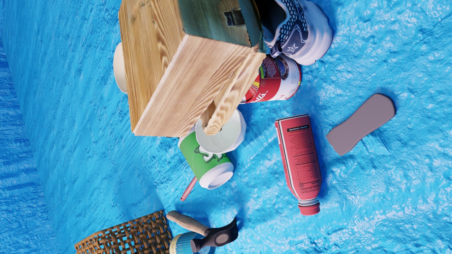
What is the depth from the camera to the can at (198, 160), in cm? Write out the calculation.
Opposite edges: (189, 131), (223, 183)
True size across the line of sight: about 14.8 cm
Size in the image = sqrt((223 - 189)^2 + (183 - 131)^2) = 62 px
Focal length: about 320 px
Depth = focal length * true size / size in the image = 320 * 14.8 / 62 = 76.4 cm
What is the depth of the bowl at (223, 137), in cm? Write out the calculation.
Opposite edges: (196, 140), (246, 126)
True size across the line of sight: about 11.3 cm
Size in the image = sqrt((246 - 196)^2 + (140 - 126)^2) = 52 px
Depth = focal length * true size / size in the image = 320 * 11.3 / 52 = 69.5 cm
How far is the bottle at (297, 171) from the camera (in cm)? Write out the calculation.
Opposite edges: (291, 116), (311, 215)
True size across the line of sight: about 18.1 cm
Size in the image = sqrt((311 - 291)^2 + (215 - 116)^2) = 101 px
Depth = focal length * true size / size in the image = 320 * 18.1 / 101 = 57.3 cm
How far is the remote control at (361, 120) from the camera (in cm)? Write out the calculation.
Opposite edges: (332, 146), (391, 99)
True size across the line of sight: about 12.1 cm
Size in the image = sqrt((391 - 332)^2 + (146 - 99)^2) = 75 px
Depth = focal length * true size / size in the image = 320 * 12.1 / 75 = 51.6 cm
